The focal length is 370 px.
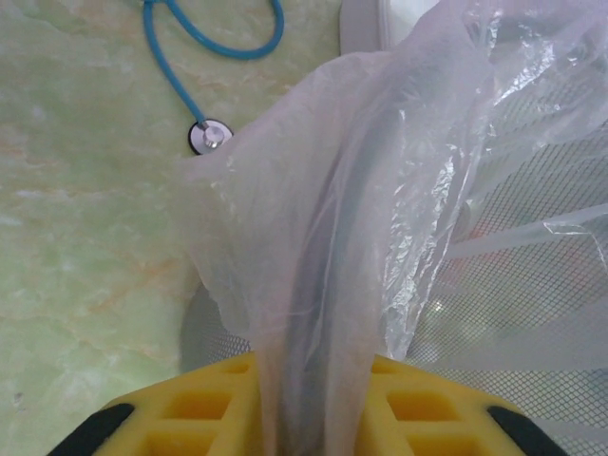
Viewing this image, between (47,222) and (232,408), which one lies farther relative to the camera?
(47,222)

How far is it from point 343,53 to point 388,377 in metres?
0.47

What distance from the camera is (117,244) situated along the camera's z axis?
31.3 centimetres

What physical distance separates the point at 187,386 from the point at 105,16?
1.306 ft

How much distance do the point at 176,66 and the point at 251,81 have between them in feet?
0.26

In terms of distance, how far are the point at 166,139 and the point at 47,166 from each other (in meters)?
0.10

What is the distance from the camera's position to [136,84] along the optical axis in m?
0.35

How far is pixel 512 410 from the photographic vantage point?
64 millimetres

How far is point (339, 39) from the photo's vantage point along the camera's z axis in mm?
476

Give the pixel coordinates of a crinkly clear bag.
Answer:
[381,180]

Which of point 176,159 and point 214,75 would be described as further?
point 214,75

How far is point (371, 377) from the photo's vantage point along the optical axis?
0.248ft

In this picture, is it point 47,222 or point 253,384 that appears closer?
point 253,384

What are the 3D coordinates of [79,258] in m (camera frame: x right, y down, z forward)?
(-0.181, 0.025, 0.299)

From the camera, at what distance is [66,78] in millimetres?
324

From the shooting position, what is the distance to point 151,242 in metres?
0.33

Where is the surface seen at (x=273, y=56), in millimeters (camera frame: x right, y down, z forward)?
(-35, -195, 424)

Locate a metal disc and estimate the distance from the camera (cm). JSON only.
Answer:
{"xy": [206, 137], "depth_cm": 35.7}

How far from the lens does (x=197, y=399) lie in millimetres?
73
